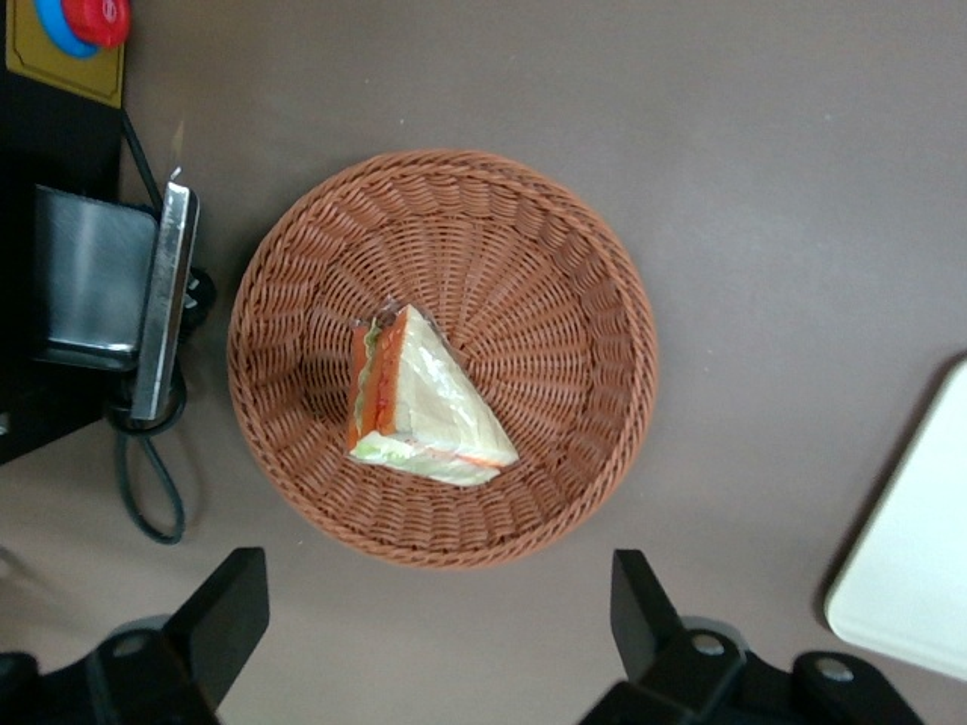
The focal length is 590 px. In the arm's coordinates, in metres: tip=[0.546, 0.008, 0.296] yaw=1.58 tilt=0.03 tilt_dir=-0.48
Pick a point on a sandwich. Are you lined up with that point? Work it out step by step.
Sandwich: at (420, 422)
Going straight down, the gripper lands at: (474, 369)
Gap right in the picture ~ -0.029 m
Gap up in the picture ~ -0.012 m
Picture right, in the arm's axes = (cos(yaw), sin(yaw)) = (cos(1.58), sin(1.58)) = (-0.009, 1.000)
Picture up, in the arm's axes = (-sin(yaw), cos(yaw)) = (-1.000, -0.009)
Move = gap right * picture right + gap up * picture up = -0.029 * (-0.009, 1.000) + (-0.012) * (-1.000, -0.009) = (0.012, -0.029) m
New position = tip + move = (0.546, 0.008) + (0.012, -0.029) = (0.558, -0.021) m
Length of the move = sqrt(0.012**2 + (-0.029)**2) = 0.031 m
Lined up (within 0.02 m)? 0.031 >= 0.02, so no
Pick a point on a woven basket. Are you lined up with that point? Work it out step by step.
Woven basket: at (464, 234)
Going straight down, the gripper lands at: (474, 369)
Gap right in the picture ~ -0.006 m
Gap up in the picture ~ 0.097 m
Picture right, in the arm's axes = (cos(yaw), sin(yaw)) = (cos(1.58), sin(1.58)) = (-0.009, 1.000)
Picture up, in the arm's axes = (-sin(yaw), cos(yaw)) = (-1.000, -0.009)
Move = gap right * picture right + gap up * picture up = -0.006 * (-0.009, 1.000) + 0.097 * (-1.000, -0.009) = (-0.097, -0.007) m
New position = tip + move = (0.546, 0.008) + (-0.097, -0.007) = (0.449, 0.001) m
Length of the move = sqrt((-0.097)**2 + (-0.007)**2) = 0.097 m
Lined up (within 0.02 m)? 0.097 >= 0.02, so no
